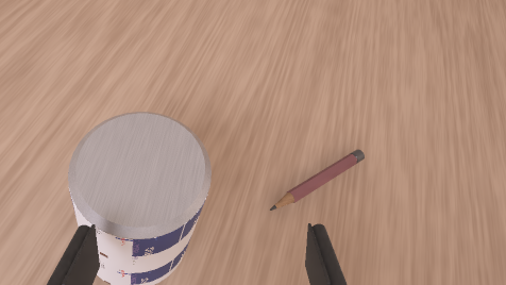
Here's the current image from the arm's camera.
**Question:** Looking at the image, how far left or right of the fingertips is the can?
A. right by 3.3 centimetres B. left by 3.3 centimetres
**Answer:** B. left by 3.3 centimetres

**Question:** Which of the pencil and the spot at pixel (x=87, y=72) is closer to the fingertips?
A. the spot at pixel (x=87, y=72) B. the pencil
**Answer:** B. the pencil

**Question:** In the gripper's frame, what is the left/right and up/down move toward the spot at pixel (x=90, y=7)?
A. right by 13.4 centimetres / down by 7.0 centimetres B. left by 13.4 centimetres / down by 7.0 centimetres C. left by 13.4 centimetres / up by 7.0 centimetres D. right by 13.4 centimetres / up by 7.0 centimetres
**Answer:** C. left by 13.4 centimetres / up by 7.0 centimetres

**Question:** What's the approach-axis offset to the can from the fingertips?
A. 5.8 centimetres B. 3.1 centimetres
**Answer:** B. 3.1 centimetres

